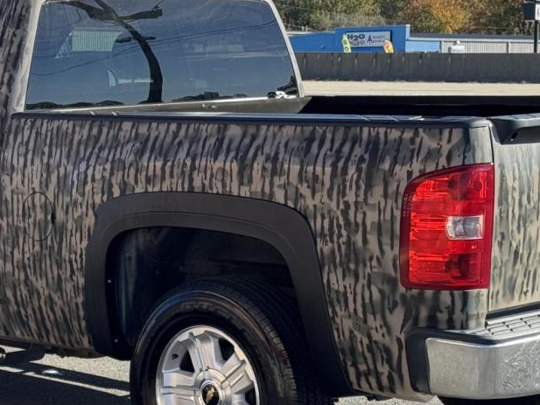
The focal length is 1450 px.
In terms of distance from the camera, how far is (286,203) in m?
4.98

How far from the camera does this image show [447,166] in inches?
181

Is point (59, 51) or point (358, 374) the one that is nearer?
point (358, 374)

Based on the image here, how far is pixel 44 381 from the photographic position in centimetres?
739

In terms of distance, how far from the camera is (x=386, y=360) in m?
4.83

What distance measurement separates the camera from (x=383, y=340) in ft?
15.8

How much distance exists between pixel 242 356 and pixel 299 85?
2504mm

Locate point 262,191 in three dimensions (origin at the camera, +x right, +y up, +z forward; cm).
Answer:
(-2, 4, 504)

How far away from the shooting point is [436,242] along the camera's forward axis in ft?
15.3

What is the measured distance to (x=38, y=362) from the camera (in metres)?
7.80

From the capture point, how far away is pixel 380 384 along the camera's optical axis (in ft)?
16.0

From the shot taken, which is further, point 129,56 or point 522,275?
point 129,56

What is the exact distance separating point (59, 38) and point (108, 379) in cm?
201

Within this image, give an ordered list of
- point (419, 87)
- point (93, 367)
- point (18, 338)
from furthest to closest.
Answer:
point (419, 87)
point (93, 367)
point (18, 338)

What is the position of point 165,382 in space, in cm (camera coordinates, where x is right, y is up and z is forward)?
(-39, -68, 545)

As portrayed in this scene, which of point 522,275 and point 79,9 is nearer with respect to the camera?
point 522,275

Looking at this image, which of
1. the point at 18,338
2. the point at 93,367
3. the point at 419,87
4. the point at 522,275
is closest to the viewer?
the point at 522,275

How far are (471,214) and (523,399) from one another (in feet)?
6.29

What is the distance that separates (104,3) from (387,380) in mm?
2413

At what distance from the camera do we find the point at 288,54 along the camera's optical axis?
7.38m

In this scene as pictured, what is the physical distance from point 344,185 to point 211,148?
2.01ft

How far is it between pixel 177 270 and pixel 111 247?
1.00 feet

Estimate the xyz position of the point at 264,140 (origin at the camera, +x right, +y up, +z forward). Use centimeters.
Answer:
(-2, 22, 507)
